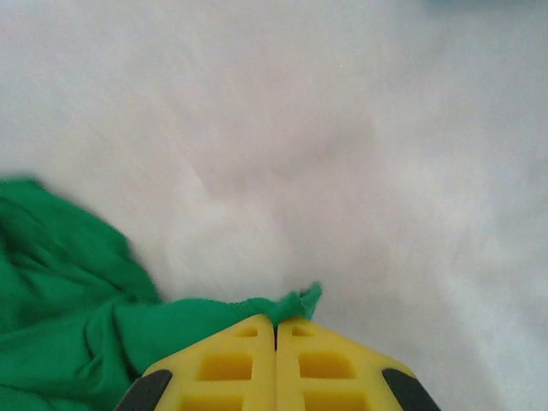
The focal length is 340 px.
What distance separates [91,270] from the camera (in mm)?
318

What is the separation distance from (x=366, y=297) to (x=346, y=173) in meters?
0.100

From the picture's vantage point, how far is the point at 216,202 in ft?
1.002

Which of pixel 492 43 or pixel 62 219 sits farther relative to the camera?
pixel 62 219

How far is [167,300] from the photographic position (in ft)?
1.002

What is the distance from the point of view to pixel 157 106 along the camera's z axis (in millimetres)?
339

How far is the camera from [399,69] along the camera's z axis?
0.907 feet

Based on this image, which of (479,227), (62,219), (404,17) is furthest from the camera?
(62,219)

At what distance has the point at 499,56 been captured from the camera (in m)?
0.257

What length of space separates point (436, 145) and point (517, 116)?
0.059 metres

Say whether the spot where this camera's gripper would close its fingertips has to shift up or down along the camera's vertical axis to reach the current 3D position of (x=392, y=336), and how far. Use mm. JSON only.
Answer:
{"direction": "down", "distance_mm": 62}

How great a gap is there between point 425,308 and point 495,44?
21.0 cm

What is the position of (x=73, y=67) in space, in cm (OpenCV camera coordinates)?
(-22.4, -15.9, 37.9)

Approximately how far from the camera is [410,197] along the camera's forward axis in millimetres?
260

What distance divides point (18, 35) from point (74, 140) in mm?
178

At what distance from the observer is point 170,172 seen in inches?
12.73

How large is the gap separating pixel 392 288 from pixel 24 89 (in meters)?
0.457

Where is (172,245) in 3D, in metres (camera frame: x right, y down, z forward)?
(-0.090, 0.036, 0.312)

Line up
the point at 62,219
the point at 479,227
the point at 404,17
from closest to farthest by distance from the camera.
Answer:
1. the point at 479,227
2. the point at 404,17
3. the point at 62,219

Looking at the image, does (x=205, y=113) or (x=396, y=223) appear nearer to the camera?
(x=396, y=223)

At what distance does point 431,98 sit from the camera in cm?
26.6

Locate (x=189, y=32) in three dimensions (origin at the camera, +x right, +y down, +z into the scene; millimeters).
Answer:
(-82, -177, 341)

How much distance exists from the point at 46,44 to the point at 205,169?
273 millimetres

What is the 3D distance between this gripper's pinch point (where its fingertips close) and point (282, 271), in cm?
18.8

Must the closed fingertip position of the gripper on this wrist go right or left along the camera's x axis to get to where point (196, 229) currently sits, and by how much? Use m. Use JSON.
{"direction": "left", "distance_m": 0.069}

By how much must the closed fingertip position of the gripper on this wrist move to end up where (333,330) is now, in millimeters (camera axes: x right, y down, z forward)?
(48, 61, 169)

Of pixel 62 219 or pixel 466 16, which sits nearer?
pixel 466 16
